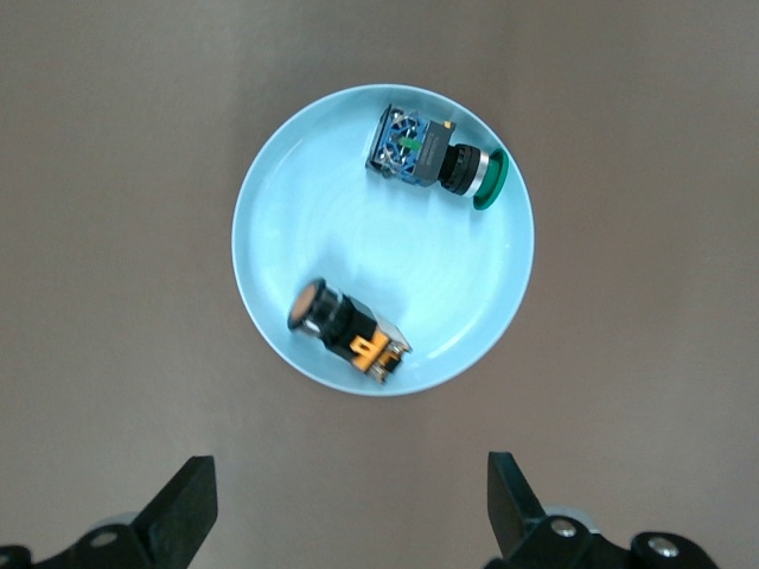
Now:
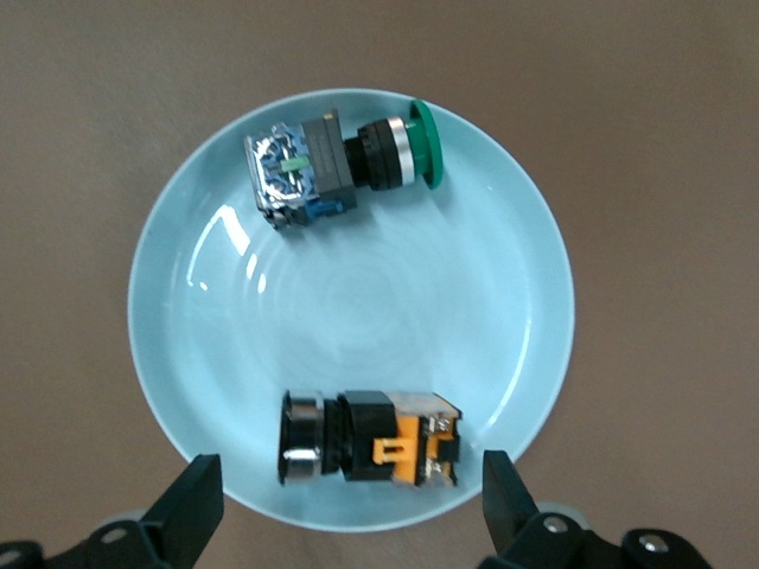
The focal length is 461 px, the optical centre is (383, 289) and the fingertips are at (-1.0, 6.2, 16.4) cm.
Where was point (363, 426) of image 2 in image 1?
[356, 325]
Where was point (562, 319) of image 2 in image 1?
[493, 330]
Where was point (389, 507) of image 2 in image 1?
[334, 374]
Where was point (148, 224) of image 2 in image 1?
[293, 116]
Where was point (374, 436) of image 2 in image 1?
[358, 334]
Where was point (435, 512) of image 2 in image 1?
[357, 391]
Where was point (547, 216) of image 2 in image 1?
[527, 265]
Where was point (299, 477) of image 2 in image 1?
[303, 331]
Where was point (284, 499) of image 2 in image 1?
[280, 336]
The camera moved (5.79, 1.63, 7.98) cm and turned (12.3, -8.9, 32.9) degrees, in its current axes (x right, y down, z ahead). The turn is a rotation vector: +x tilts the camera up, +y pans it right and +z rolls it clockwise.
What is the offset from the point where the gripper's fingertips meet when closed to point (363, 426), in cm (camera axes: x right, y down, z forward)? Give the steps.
Match in image 1: (356, 325)
Lens distortion: small
Corrected for the turn = (356, 325) rotated by (-12.3, 8.9, -32.9) degrees = (478, 412)
Disparity in x = 478 - 363 = 115 px
Pixels from centre = 478 - 383 = 95 px
Depth = (focal length * move right - pixels from centre * move ahead) / disparity = (461 * 5.79 - 95 * 7.98) / 115 = (2669.19 - 758.1) / 115 = 1911.09 / 115 = 16.6 cm
Right of the camera = (x - centre x) * depth / focal length = (363 - 383) * 16.6 / 461 = -0.7 cm
Down from the camera = (y - centre y) * depth / focal length = (426 - 289) * 16.6 / 461 = 4.9 cm
From the fingertips = (right, down, depth) - fingertips = (-0.7, 4.9, 16.6) - (-1.0, 6.2, 16.4) = (0.3, -1.3, 0.2) cm
Between the fingers? maybe
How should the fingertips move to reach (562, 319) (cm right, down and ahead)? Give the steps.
Match in image 1: (493, 330)
Lens distortion: small
Corrected for the turn = (493, 330) rotated by (-12.3, 8.9, -32.9) degrees = (607, 338)
Disparity in x = 607 - 562 = 45 px
Pixels from centre = 607 - 383 = 224 px
Depth = (focal length * move right - pixels from centre * move ahead) / disparity = (461 * 5.79 - 224 * 7.98) / 45 = (2669.19 - 1787.52) / 45 = 881.67 / 45 = 19.6 cm
Right of the camera = (x - centre x) * depth / focal length = (562 - 383) * 19.6 / 461 = 7.6 cm
Down from the camera = (y - centre y) * depth / focal length = (319 - 289) * 19.6 / 461 = 1.3 cm
From the fingertips = (right, down, depth) - fingertips = (7.6, 1.3, 19.6) - (-1.0, 6.2, 16.4) = (8.6, -4.9, 3.2) cm
Between the fingers? no
